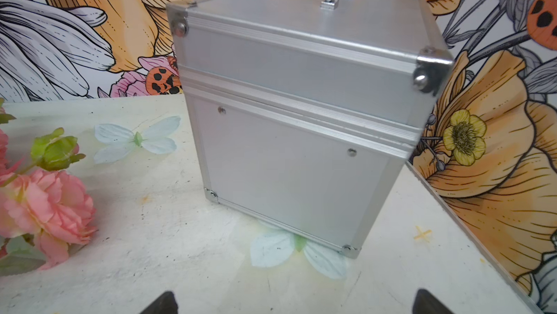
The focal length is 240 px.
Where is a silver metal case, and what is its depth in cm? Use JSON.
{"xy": [310, 86], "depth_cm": 13.3}
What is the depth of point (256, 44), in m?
0.130
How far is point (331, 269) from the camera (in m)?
0.204
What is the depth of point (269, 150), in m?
0.171
